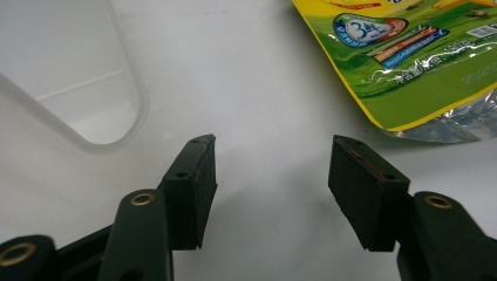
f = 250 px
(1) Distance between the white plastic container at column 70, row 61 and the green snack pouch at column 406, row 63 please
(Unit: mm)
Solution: 216 mm
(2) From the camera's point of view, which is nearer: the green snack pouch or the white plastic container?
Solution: The green snack pouch
